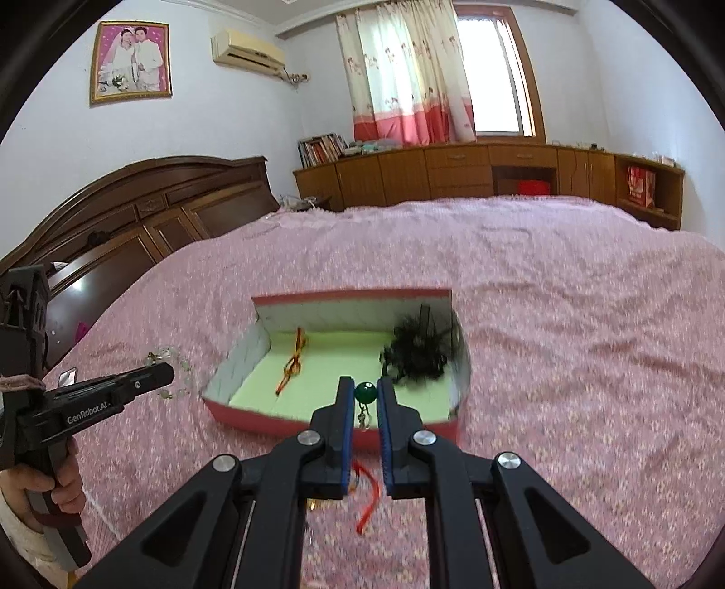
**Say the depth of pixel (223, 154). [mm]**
approx. 1417 mm

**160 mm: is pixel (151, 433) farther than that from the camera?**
yep

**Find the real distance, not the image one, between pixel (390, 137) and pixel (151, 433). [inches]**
approx. 101.4 in

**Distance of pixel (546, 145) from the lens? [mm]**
approx. 1510 mm

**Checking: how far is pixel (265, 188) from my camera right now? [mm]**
approx. 1686 mm

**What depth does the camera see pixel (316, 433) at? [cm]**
approx. 8.0 cm

